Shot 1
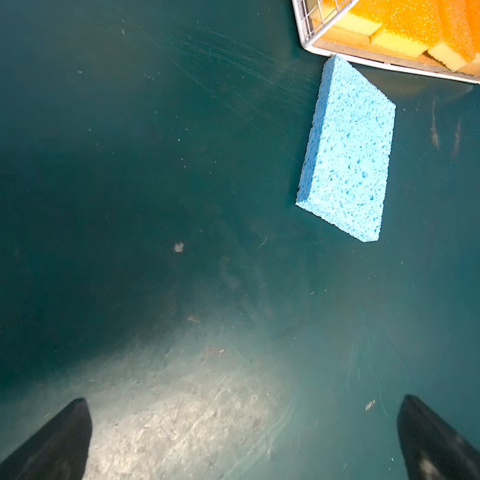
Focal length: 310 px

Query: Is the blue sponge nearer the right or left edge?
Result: right
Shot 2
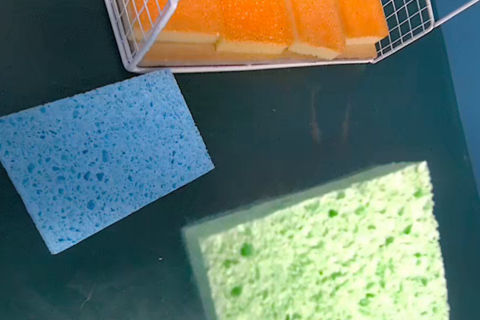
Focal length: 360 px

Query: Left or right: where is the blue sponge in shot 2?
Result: left
